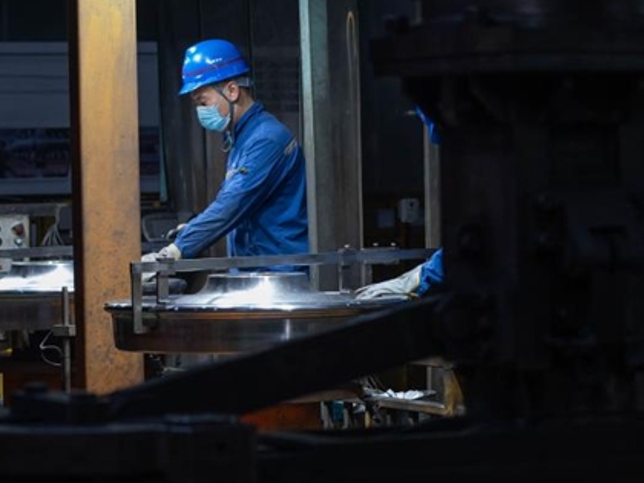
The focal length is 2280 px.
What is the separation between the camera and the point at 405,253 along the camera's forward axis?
8.76m

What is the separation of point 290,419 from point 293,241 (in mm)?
1240

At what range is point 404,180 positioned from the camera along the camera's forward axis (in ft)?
69.2

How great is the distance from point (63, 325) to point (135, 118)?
37.7 inches

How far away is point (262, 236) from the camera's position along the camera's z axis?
984cm

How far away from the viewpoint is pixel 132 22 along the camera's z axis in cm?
971

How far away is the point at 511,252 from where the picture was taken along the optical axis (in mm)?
3022

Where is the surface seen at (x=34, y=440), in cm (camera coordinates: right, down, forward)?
(-35, 24, 275)

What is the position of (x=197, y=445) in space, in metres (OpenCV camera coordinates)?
(-0.15, 0.24, 2.72)

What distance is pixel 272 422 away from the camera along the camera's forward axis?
28.8ft

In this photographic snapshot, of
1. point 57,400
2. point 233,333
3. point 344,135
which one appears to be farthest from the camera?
point 344,135

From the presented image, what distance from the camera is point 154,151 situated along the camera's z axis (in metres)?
22.2

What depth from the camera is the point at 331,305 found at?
26.2 feet

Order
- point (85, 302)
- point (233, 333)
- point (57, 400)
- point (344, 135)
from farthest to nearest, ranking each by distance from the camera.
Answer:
point (344, 135) > point (85, 302) > point (233, 333) > point (57, 400)

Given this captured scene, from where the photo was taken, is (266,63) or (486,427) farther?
(266,63)

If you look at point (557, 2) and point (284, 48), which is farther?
point (284, 48)

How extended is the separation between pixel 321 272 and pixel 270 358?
9.57 meters

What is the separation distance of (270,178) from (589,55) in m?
6.77

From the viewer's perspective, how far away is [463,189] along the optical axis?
3138 mm

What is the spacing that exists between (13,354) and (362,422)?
8.39 ft

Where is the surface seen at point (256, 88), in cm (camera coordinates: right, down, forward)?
(-43, -101, 1501)

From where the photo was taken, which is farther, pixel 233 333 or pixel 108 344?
pixel 108 344

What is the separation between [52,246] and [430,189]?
6.50 ft
